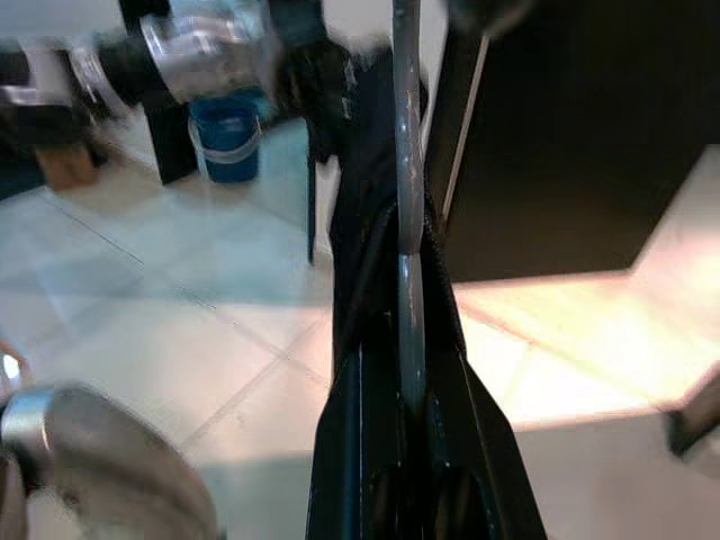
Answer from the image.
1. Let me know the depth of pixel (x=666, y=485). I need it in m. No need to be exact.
0.88
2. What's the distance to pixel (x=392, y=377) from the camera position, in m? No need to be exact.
0.07
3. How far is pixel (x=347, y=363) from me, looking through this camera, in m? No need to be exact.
0.08
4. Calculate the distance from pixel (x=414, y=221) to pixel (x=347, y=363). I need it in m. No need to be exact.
0.03
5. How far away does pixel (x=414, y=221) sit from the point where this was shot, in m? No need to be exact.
0.08
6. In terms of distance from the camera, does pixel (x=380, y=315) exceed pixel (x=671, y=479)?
no
